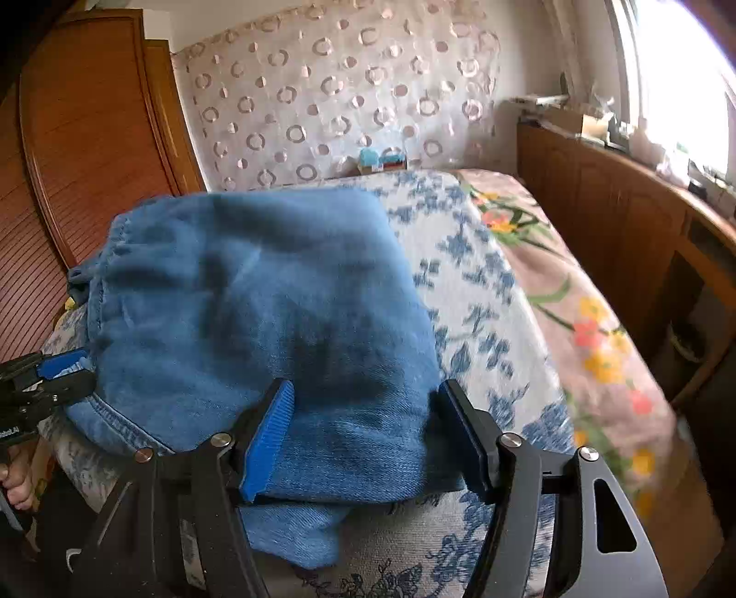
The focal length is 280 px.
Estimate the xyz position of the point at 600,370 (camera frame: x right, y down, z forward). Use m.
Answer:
(0.411, 0.094, 0.364)

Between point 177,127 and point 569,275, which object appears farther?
point 177,127

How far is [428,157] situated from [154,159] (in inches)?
67.70

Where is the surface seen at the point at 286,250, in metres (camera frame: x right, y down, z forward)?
(-0.053, -0.044, 0.186)

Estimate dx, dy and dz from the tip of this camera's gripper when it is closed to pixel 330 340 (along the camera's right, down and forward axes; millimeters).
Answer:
(-17, -25, 2)

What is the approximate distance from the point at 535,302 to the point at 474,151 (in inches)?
66.95

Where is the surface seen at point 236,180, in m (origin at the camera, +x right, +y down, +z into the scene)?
(-1.011, -1.079, 1.914)

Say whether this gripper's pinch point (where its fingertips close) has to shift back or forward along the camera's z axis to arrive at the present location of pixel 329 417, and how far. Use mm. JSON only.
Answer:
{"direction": "back", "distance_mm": 23}

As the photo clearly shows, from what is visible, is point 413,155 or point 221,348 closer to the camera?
point 221,348

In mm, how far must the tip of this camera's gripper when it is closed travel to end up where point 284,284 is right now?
79

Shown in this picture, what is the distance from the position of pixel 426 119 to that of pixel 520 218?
1280 millimetres

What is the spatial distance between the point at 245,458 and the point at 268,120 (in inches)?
86.43

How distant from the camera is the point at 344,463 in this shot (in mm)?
93

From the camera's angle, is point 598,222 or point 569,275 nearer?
point 569,275

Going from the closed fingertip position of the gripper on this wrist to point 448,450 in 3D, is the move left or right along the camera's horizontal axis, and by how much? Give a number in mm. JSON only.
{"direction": "right", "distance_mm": 31}

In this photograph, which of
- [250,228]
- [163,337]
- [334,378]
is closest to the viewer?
[334,378]

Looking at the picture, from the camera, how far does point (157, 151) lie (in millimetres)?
894

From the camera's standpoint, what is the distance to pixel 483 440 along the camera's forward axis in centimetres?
7.5

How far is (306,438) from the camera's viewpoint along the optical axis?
0.10 m

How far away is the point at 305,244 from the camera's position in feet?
0.61

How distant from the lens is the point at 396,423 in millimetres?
101

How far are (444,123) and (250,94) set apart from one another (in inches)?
54.36

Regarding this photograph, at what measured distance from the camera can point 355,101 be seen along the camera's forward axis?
5.021ft

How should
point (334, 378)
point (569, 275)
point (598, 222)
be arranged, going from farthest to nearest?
point (598, 222) > point (569, 275) > point (334, 378)

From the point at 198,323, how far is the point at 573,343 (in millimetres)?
556

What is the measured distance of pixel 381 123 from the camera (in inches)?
64.60

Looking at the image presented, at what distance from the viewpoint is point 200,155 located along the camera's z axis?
1.74 metres
